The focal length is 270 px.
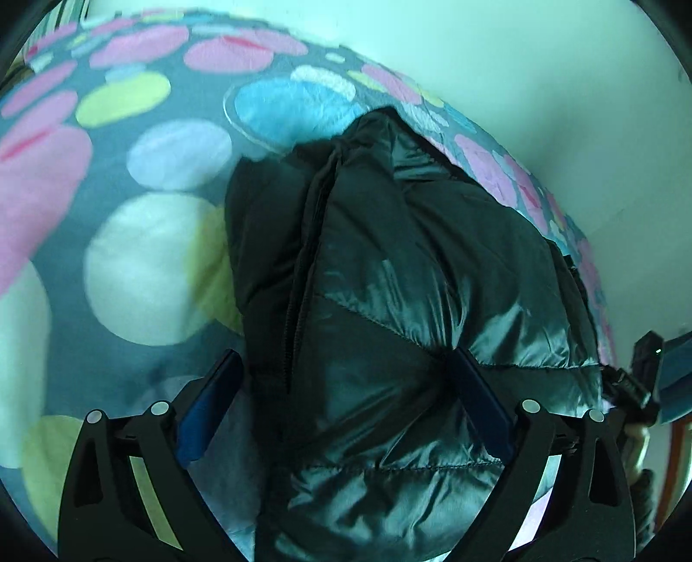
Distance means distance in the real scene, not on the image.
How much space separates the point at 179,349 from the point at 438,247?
13.8 centimetres

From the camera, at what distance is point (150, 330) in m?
0.094

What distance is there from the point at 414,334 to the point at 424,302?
0.015m

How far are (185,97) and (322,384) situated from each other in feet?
0.814

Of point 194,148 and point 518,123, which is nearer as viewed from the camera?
point 194,148

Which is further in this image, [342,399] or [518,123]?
[518,123]

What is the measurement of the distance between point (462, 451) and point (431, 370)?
0.043m

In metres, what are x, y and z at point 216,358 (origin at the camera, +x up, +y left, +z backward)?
(-0.035, 0.058, -0.105)

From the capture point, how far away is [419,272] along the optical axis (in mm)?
120

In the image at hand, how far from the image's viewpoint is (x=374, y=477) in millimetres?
83

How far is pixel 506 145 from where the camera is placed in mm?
537

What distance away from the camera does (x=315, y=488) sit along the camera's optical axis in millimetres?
76

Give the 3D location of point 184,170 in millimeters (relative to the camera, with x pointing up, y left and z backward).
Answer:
(69, 103, -135)

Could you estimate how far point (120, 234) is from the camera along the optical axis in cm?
10.1

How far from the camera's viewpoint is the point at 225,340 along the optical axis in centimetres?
11.1

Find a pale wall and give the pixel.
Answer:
(520,65)

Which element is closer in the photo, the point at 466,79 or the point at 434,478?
the point at 434,478

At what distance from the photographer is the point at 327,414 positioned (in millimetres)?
86
